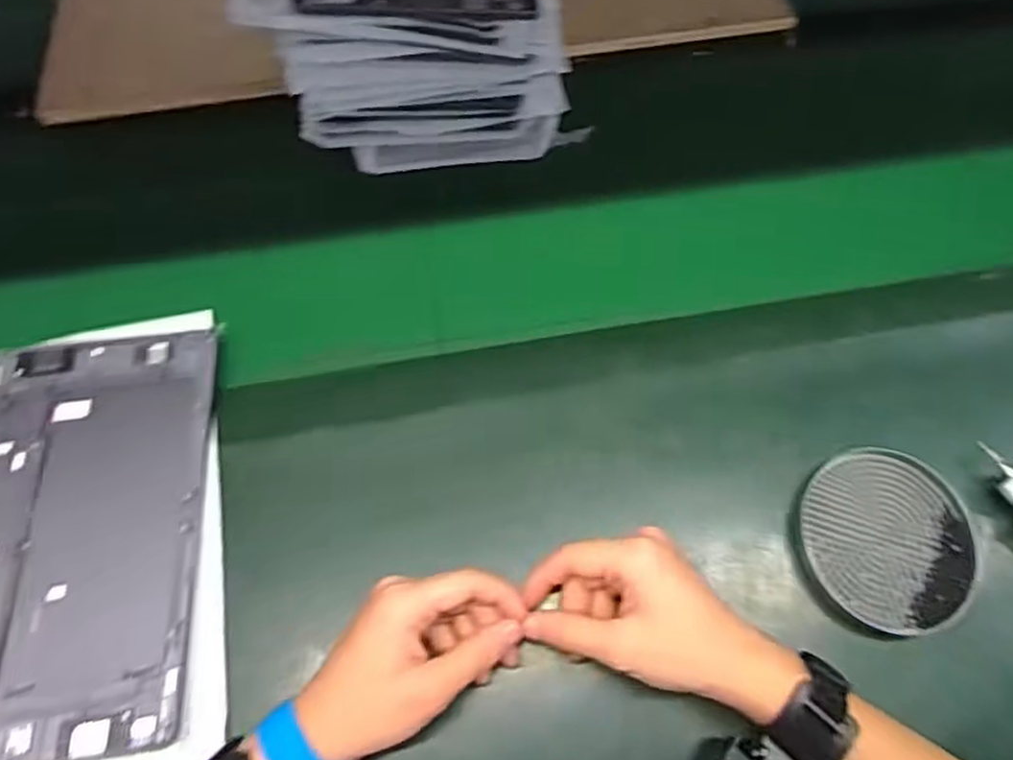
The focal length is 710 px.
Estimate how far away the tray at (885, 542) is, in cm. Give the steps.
Endpoints: (887, 450), (887, 636)
True size ≈ 12.4 cm
Size in the image = 636 - 450 = 186 px
Depth = focal length * true size / size in the image = 710 * 12.4 / 186 = 47.3 cm
